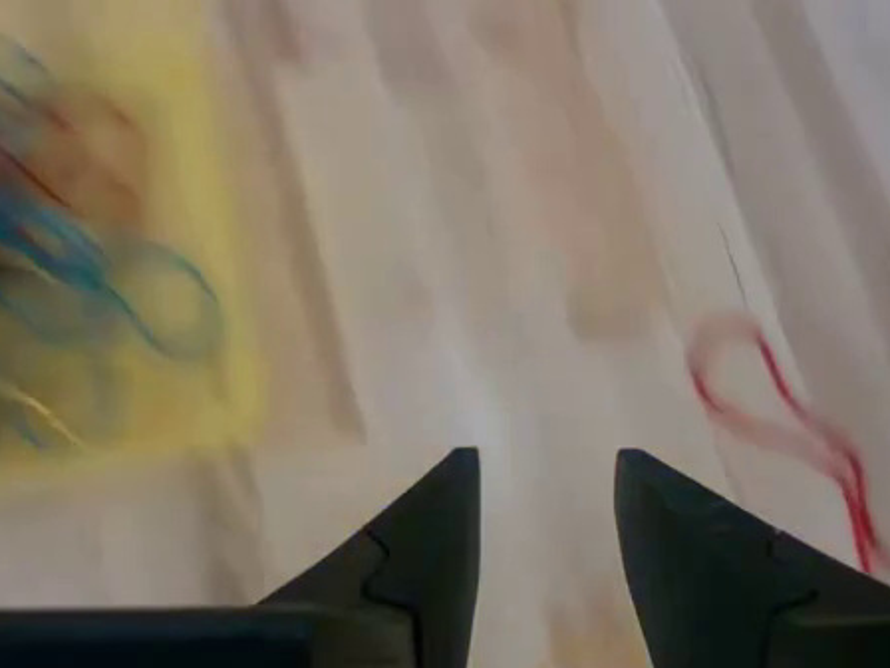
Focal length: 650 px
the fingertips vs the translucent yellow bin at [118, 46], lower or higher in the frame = lower
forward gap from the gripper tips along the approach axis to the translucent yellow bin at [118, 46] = 0.189 m
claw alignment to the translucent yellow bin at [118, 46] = 0.162 m to the left and 0.088 m up
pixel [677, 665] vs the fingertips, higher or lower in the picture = lower
